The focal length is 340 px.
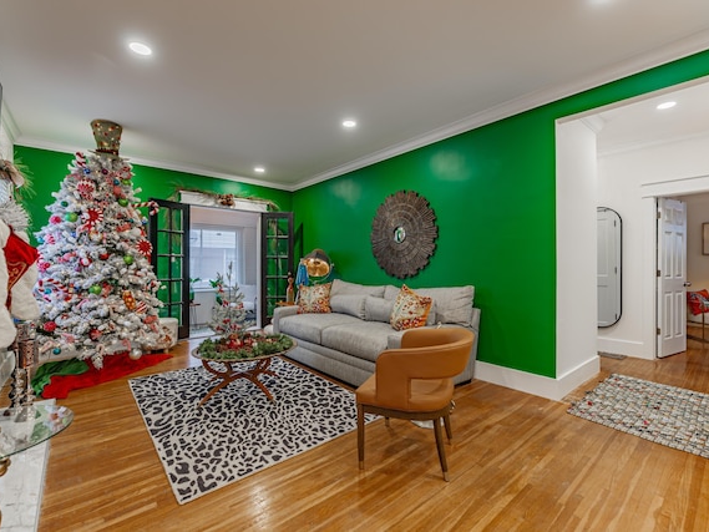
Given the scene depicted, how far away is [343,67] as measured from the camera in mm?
2704

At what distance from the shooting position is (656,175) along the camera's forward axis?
4.16 metres

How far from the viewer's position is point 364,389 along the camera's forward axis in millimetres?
2105

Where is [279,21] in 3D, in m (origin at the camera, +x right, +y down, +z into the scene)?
(-0.48, -1.56, 2.18)

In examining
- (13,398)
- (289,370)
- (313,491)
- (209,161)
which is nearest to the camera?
(313,491)

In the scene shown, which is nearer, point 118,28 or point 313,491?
point 313,491

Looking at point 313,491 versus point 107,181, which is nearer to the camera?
point 313,491

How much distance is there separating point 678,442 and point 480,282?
1.90m

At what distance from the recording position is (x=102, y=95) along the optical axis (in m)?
3.21

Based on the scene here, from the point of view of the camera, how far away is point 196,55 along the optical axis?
8.39 ft

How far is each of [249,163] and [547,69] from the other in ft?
13.6

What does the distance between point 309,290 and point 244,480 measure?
2.99m

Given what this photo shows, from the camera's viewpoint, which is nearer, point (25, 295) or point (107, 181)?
point (25, 295)

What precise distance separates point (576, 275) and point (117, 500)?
12.8ft

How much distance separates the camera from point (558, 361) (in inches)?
119

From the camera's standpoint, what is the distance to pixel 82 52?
2554mm

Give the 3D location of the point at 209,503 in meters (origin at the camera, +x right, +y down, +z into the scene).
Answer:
(-0.74, 1.22, 1.76)

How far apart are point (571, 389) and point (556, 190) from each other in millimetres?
1884

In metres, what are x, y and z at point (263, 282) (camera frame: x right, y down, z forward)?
(-1.62, 0.29, 6.09)

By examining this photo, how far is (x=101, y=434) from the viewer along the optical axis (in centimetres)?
246

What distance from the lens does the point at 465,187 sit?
372cm

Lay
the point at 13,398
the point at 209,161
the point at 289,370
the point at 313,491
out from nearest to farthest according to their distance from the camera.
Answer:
the point at 313,491
the point at 13,398
the point at 289,370
the point at 209,161

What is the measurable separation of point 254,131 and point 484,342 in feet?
11.6
